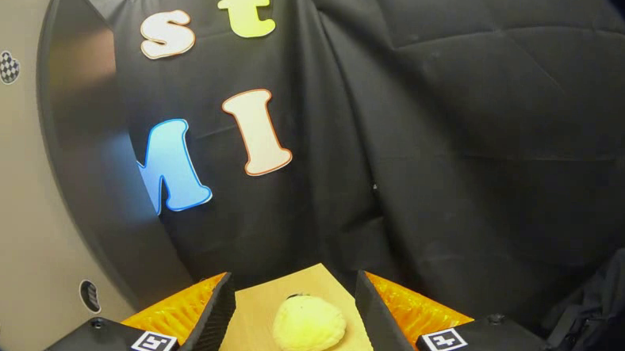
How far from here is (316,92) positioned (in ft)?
2.826

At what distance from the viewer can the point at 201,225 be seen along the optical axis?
76.2cm

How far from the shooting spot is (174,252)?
1.814ft

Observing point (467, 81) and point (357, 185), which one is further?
point (357, 185)

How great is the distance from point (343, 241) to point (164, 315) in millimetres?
912

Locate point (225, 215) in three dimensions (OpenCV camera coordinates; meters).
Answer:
(-0.286, 0.150, 0.798)

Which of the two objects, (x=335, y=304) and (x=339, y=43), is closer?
(x=335, y=304)

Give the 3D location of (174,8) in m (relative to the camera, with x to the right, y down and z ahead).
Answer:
(-0.490, -0.701, 0.634)

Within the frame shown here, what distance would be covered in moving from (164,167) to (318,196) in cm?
54.0

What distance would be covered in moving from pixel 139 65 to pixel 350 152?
0.793m

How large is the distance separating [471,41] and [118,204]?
882 millimetres

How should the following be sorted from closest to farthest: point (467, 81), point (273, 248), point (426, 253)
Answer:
point (467, 81) → point (426, 253) → point (273, 248)

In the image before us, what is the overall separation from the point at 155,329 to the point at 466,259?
79.8 cm

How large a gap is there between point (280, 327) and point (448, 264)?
0.539 metres

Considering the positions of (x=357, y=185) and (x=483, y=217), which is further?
(x=357, y=185)

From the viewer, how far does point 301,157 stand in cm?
90.7

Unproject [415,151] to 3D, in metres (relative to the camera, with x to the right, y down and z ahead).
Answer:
(0.304, -0.078, 0.705)

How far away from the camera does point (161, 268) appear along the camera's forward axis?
0.423m

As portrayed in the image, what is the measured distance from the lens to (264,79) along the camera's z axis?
0.824m

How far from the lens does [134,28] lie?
56.8 centimetres

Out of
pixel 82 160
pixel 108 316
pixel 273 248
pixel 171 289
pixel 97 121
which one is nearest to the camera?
pixel 108 316

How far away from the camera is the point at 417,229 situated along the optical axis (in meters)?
0.741

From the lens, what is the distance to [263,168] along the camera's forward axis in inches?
33.31
